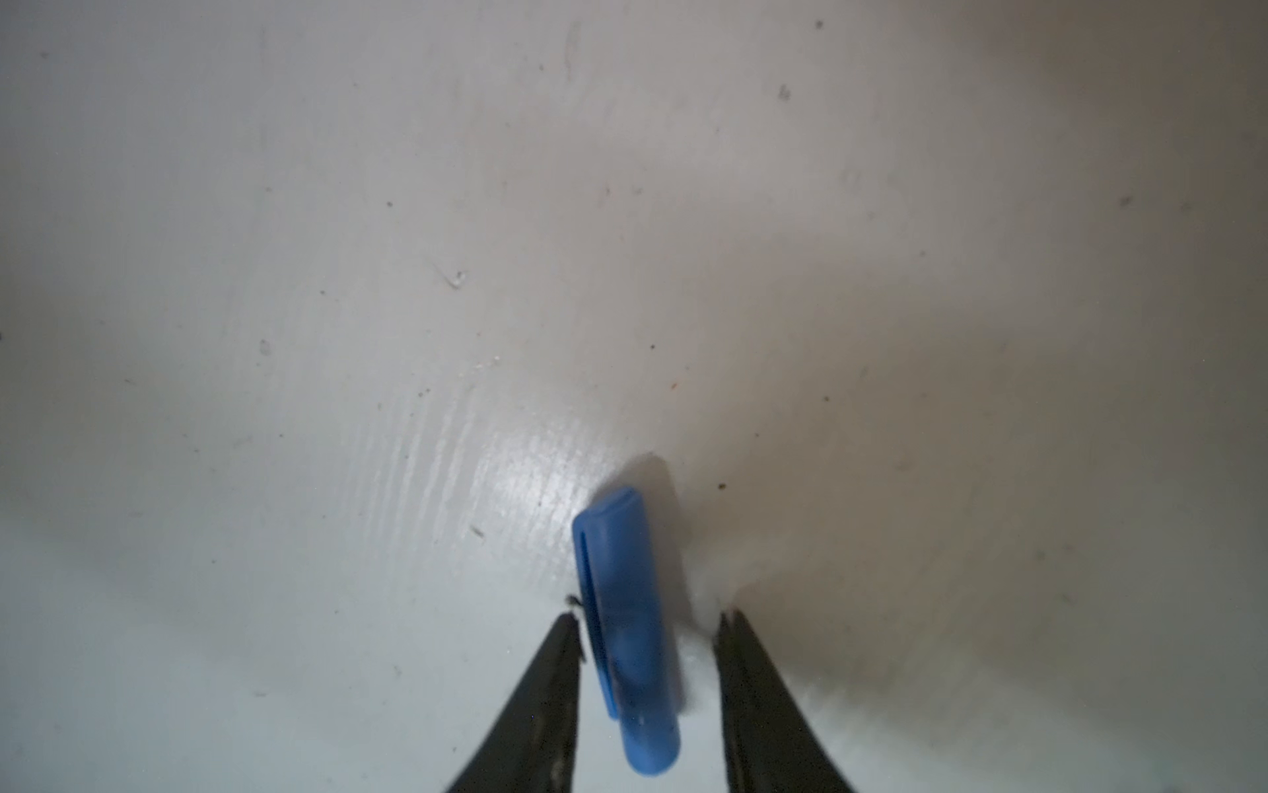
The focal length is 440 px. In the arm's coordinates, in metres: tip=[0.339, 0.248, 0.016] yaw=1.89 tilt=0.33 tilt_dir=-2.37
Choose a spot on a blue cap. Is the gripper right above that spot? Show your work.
Blue cap: at (621, 583)
Going straight down, the gripper lands at: (644, 637)
Error right in the picture ≈ -0.004 m
Error up in the picture ≈ 0.014 m
Picture right, in the arm's axes = (cos(yaw), sin(yaw)) = (cos(1.89), sin(1.89)) = (-0.314, 0.949)
Picture up, in the arm's axes = (-sin(yaw), cos(yaw)) = (-0.949, -0.314)
Move = error right × picture right + error up × picture up = -0.004 × (-0.314, 0.949) + 0.014 × (-0.949, -0.314) = (-0.012, -0.008) m
Goal = tip + move = (0.339, 0.248) + (-0.012, -0.008) = (0.327, 0.240) m
Length of the move = √((-0.012)² + (-0.008)²) = 0.014 m
Lined up (within 0.02 m)? 0.014 < 0.02, so yes
